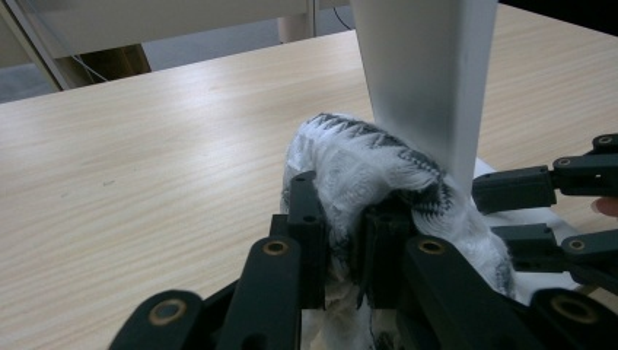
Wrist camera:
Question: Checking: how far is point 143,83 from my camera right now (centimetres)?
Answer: 38.3 centimetres.

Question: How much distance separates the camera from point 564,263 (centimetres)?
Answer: 13.6 centimetres.

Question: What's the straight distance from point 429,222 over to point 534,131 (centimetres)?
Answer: 26.3 centimetres.

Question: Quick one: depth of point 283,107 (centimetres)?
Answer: 32.5 centimetres.

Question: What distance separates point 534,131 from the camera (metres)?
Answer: 0.276 metres.

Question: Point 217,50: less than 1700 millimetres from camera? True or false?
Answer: False.

